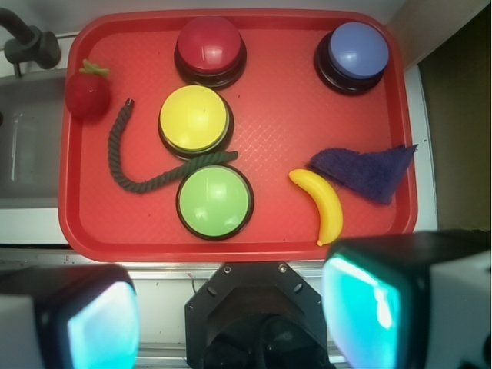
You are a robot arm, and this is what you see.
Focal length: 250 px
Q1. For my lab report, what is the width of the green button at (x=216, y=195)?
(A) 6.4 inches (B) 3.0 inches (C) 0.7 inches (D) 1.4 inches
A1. B

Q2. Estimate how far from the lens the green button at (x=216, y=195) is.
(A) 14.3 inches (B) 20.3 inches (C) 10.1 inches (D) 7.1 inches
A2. C

